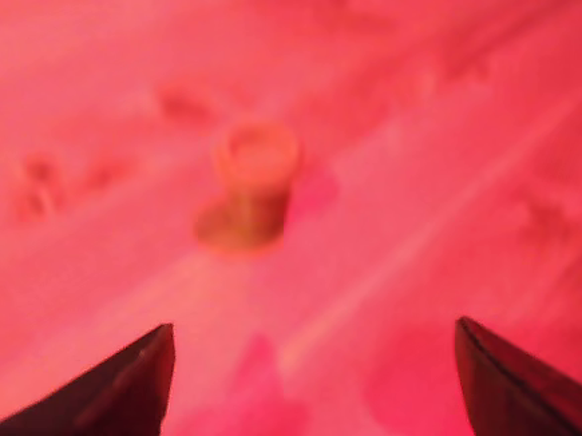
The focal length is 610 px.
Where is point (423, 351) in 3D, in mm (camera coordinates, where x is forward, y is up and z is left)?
(181, -39, -39)

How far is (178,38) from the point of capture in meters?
0.305

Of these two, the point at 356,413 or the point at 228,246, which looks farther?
the point at 228,246

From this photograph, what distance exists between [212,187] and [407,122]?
3.78 inches

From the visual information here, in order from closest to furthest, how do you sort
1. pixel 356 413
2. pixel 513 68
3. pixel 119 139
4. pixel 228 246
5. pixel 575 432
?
pixel 575 432 < pixel 356 413 < pixel 228 246 < pixel 119 139 < pixel 513 68

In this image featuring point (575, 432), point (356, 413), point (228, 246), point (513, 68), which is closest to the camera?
point (575, 432)

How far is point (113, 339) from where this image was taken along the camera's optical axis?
17.5 cm

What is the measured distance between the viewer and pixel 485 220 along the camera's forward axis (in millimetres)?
225

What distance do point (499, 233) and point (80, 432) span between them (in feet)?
0.554

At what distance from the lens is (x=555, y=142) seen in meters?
0.265

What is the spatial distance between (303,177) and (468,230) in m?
0.064

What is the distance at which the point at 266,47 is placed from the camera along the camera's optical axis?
0.306 meters

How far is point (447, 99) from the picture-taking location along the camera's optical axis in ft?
0.931

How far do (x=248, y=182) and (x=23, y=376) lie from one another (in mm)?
82

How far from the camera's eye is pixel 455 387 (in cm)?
17.3

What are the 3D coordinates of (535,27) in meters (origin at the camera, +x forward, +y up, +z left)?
(0.347, 0.109, -0.139)

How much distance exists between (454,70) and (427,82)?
0.021m

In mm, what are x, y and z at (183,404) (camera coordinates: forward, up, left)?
(162, -49, 28)

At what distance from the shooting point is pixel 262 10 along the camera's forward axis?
337 millimetres

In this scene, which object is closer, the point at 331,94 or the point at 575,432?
the point at 575,432

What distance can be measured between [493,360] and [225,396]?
8.0 centimetres

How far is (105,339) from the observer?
0.174 metres
